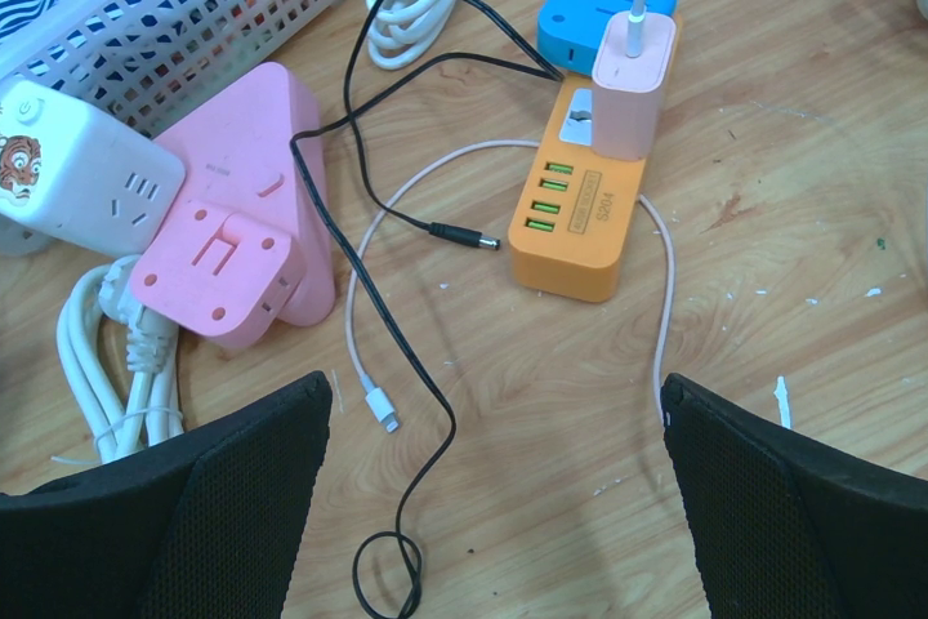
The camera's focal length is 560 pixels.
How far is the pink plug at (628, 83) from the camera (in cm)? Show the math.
Real size ~ 2.8 cm
Edge pixels: (591, 75), (663, 91)
Size in the image = sqrt((663 - 591)**2 + (91 - 75)**2) = 74 px
Depth = focal length * real size / size in the image = 560 * 2.8 / 74 = 21.2 cm
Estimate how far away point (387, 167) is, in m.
0.310
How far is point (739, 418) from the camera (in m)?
0.108
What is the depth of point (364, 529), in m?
0.235
